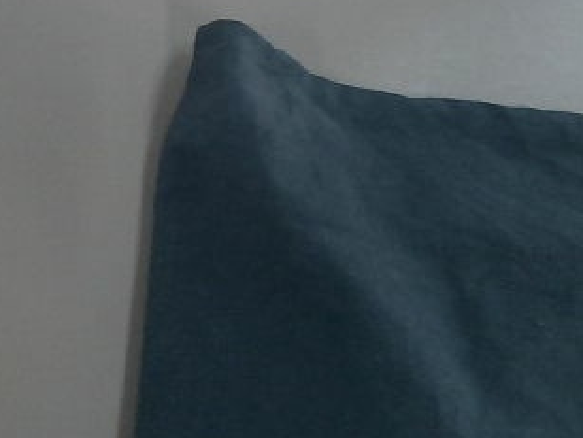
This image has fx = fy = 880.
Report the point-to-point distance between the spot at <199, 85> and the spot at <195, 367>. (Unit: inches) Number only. 3.8
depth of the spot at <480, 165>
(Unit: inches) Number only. 13.6
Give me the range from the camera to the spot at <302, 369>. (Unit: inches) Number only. 11.7
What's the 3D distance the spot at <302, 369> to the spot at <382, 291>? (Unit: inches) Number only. 1.5
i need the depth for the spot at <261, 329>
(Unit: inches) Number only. 11.7
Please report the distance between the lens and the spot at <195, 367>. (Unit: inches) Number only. 11.5
